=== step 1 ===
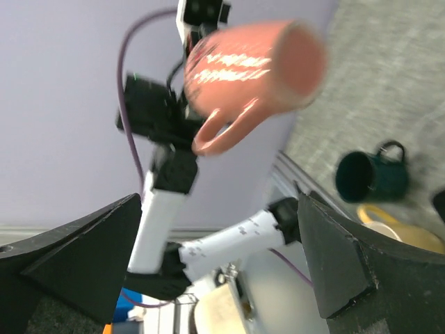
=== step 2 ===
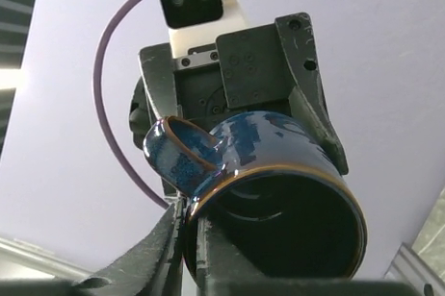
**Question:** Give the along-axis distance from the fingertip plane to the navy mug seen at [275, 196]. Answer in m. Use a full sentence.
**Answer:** The gripper's remaining advance to be level with the navy mug seen at [275, 196] is 0.015 metres.

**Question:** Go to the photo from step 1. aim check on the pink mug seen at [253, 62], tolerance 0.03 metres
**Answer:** No

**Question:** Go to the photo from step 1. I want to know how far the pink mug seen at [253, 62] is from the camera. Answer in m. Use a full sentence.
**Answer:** Seen from the camera, the pink mug seen at [253, 62] lies at a depth of 0.145 metres.

